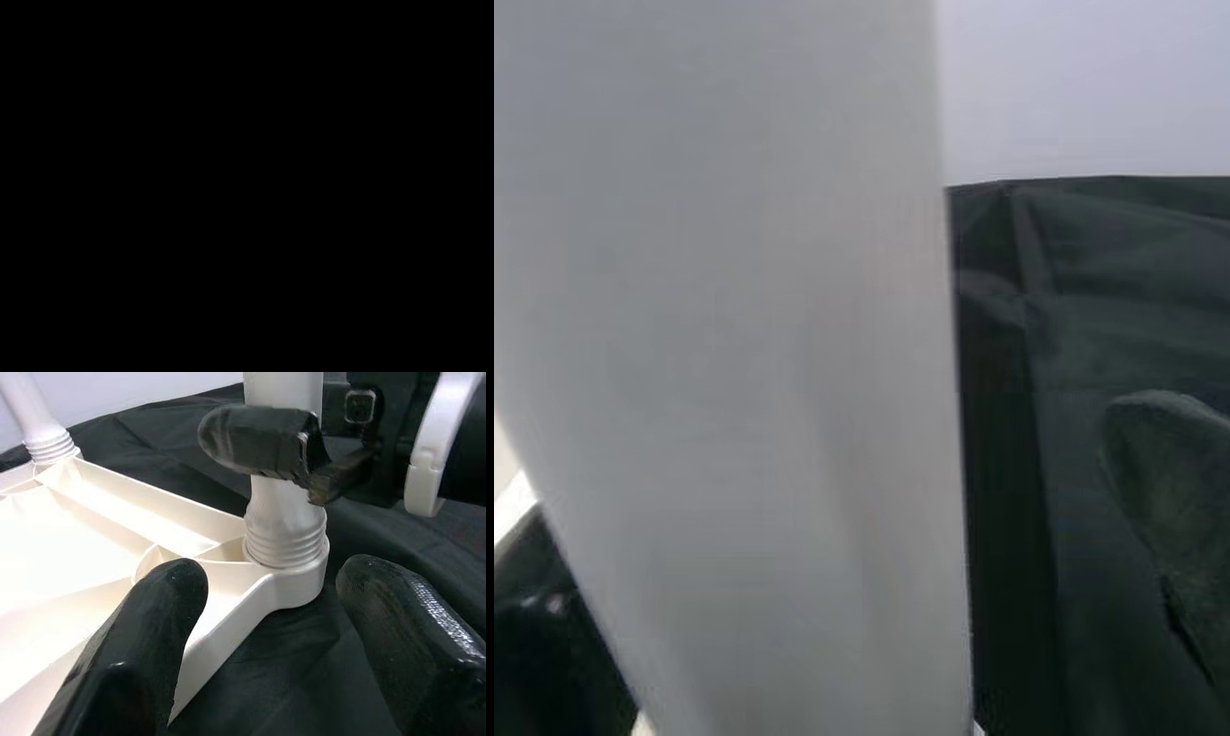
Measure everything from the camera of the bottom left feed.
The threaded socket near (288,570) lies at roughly 6.8 in from the camera.
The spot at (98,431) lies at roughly 17.3 in from the camera.
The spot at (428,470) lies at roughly 4.0 in from the camera.
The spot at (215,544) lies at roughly 8.1 in from the camera.
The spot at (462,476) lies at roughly 4.0 in from the camera.
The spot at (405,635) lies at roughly 2.5 in from the camera.
